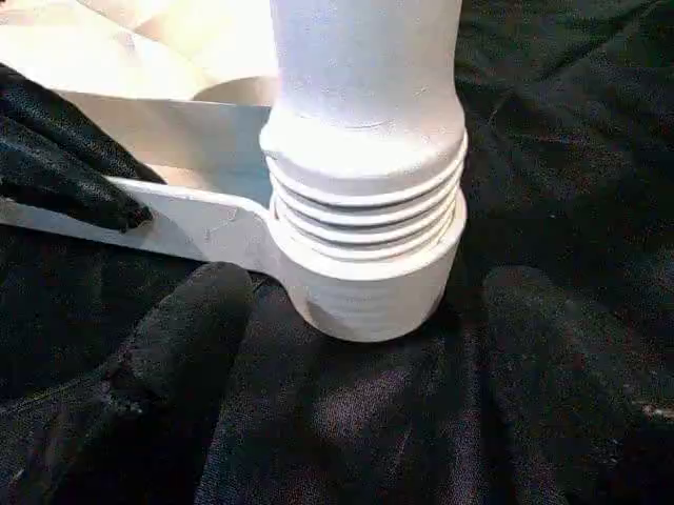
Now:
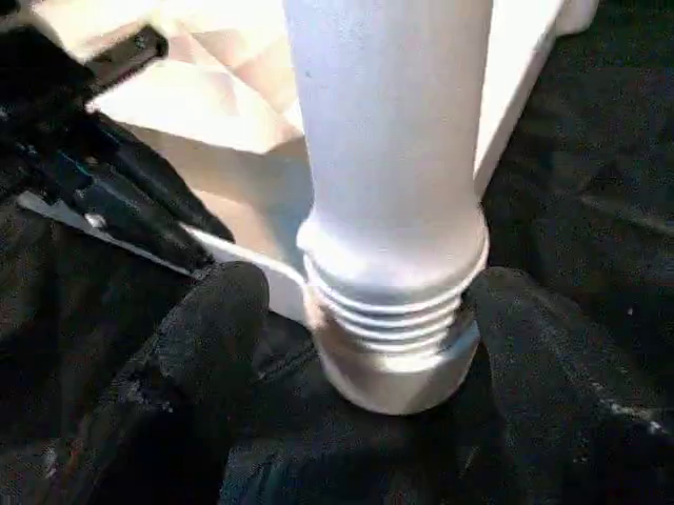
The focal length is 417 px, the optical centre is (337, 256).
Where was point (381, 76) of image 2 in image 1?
out of view
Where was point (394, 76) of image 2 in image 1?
out of view
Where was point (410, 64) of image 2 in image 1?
out of view
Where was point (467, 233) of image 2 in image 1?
[455, 107]
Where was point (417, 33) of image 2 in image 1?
out of view
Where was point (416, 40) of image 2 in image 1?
out of view
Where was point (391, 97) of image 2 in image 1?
out of view
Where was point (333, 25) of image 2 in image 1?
out of view
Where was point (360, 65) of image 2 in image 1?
out of view
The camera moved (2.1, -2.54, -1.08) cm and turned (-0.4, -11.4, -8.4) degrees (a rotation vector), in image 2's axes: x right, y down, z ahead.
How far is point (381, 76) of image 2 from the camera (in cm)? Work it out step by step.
In image 1: out of view, so can't triangulate
Estimated depth: about 7.1 cm
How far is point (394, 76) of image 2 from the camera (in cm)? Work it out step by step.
In image 1: out of view, so can't triangulate
Estimated depth: about 7.1 cm
